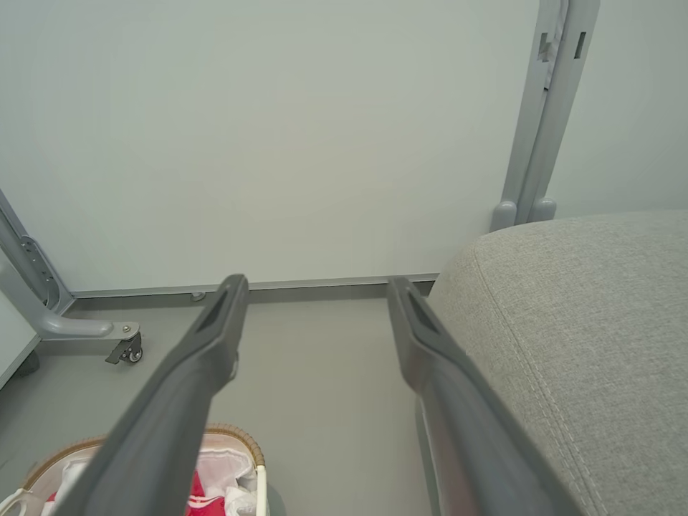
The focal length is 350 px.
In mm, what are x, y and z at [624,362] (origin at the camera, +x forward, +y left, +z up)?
(240, -181, -68)

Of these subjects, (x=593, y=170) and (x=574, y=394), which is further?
(x=593, y=170)

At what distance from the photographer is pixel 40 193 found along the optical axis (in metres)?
0.599

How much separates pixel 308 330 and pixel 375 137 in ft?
1.315

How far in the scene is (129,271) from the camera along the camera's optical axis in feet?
2.342

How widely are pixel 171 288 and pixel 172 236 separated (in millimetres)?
141

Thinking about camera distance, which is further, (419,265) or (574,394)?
(419,265)

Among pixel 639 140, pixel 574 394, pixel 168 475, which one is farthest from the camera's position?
pixel 639 140

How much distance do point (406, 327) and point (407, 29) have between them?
1.741 feet

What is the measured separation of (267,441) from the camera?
545mm

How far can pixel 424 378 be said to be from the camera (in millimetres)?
82

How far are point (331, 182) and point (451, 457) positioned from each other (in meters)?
0.579

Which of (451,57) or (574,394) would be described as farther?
(451,57)

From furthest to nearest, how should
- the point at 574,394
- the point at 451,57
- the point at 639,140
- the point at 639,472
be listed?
the point at 639,140 → the point at 451,57 → the point at 574,394 → the point at 639,472

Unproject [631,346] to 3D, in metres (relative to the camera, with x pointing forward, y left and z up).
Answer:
(0.247, -0.191, -0.059)

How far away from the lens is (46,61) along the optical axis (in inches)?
18.63

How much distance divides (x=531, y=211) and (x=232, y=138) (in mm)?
541

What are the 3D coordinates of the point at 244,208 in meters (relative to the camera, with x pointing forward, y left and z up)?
(0.639, 0.185, 0.093)

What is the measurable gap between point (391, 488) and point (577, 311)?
0.365m

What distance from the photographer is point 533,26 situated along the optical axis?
0.502 metres

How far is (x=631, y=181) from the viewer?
63.4 centimetres

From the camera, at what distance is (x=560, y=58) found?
529 mm

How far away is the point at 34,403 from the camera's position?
0.603 meters
